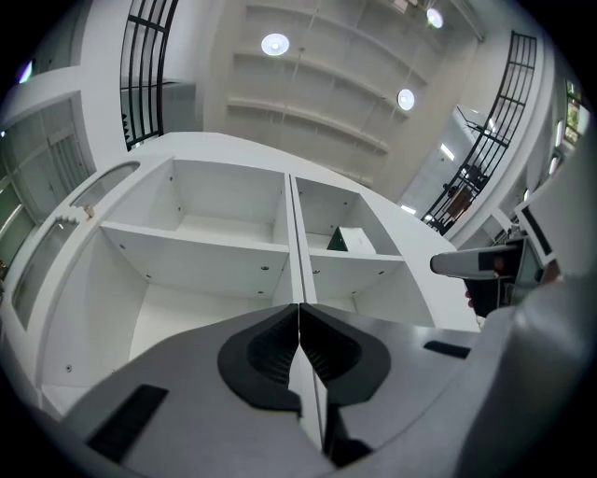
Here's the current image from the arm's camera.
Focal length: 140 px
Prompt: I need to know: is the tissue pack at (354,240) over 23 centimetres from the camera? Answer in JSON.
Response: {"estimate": true}

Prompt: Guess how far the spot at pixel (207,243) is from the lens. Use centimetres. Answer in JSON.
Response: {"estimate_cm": 19.3}

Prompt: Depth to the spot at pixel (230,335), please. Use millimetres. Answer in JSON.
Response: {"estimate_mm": 60}

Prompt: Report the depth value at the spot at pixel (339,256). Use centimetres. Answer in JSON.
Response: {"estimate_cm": 24.9}

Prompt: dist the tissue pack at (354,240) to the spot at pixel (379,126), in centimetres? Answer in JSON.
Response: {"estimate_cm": 516.5}

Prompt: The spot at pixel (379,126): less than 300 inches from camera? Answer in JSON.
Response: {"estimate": true}

